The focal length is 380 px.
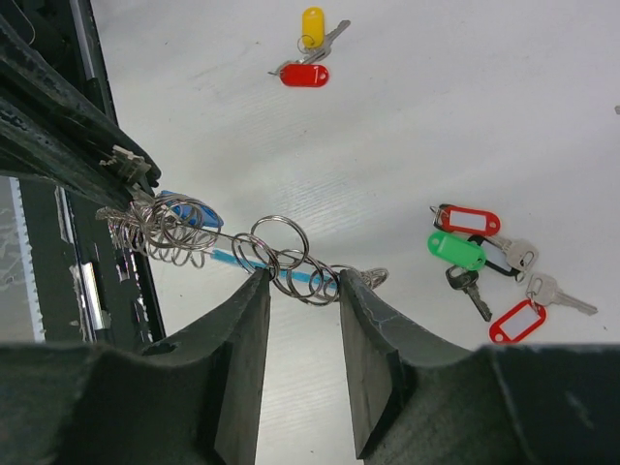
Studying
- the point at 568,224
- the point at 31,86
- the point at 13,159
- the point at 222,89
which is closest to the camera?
the point at 31,86

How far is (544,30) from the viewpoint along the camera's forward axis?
0.341 meters

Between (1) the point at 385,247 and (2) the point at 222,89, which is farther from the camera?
(2) the point at 222,89

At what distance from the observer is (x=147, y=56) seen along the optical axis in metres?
0.420

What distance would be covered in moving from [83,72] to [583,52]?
1.669 ft

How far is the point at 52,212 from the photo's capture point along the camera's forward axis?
1.323 ft

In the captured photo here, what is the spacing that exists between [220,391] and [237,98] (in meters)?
0.371

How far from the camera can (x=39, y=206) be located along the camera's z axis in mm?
408

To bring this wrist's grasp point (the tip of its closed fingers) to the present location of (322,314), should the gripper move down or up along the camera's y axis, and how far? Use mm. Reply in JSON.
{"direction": "down", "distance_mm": 55}

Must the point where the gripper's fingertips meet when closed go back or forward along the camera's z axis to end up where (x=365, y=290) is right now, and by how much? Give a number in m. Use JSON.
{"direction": "back", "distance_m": 0.031}

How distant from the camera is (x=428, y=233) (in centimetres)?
33.0

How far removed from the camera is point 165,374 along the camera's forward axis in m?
0.044

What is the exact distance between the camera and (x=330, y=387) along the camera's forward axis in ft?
1.065

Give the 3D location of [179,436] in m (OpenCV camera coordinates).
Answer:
(-0.018, 0.029, 0.053)

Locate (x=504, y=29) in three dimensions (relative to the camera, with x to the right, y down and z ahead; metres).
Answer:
(0.181, -0.190, 0.348)

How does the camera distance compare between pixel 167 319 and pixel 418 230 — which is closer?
pixel 418 230

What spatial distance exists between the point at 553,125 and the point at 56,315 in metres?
0.506

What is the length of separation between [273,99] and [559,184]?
273 mm

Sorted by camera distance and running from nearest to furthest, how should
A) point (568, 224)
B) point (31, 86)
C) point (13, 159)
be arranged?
point (31, 86), point (13, 159), point (568, 224)

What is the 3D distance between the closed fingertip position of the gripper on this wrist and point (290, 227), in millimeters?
208

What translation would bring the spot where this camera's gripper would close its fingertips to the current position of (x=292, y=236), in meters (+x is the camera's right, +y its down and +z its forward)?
(-0.015, -0.014, 0.208)

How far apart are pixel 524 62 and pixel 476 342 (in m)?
0.253

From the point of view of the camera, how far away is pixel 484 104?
0.340 meters

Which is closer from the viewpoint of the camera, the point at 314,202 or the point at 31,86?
the point at 31,86

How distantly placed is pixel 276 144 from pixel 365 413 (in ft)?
1.040

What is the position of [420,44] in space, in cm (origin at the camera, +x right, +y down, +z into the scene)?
(10.7, -18.2, 36.1)

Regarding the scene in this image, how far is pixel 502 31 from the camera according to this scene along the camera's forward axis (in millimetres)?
348
